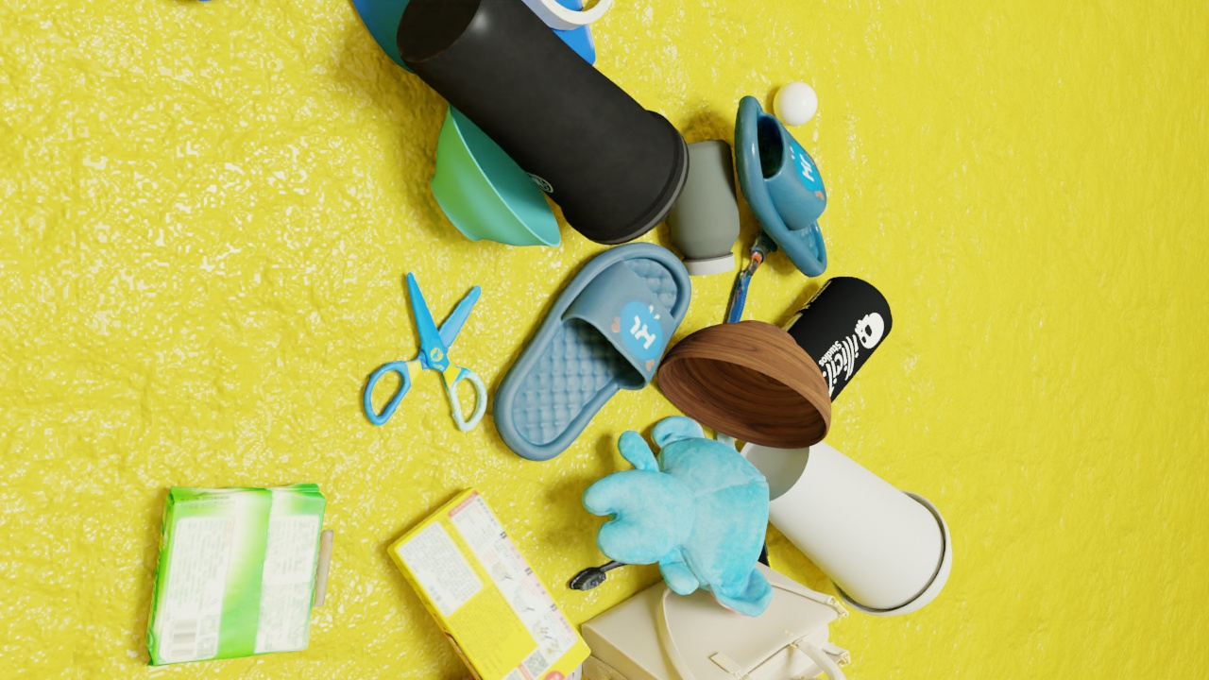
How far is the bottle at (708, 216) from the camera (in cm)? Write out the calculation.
Opposite edges: (692, 142), (710, 274)
Actual span across the line of sight ≈ 11.2 cm
Span in pixels = √((710 − 692)² + (274 − 142)²) = 133 px
Focal length ≈ 870 px
Depth = focal length × actual span ÷ span in pixels = 870 × 11.2 ÷ 133 = 73.3 cm
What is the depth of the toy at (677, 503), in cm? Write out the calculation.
Opposite edges: (678, 415), (678, 594)
Actual span across the line of sight ≈ 14.6 cm
Span in pixels = 594 − 415 = 179 px
Depth = focal length × actual span ÷ span in pixels = 870 × 14.6 ÷ 179 = 71.0 cm
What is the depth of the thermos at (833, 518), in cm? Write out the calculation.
Opposite edges: (746, 443), (911, 612)
Actual span across the line of sight ≈ 22.5 cm
Span in pixels = √((911 − 746)² + (612 − 443)²) = 236 px
Depth = focal length × actual span ÷ span in pixels = 870 × 22.5 ÷ 236 = 82.9 cm
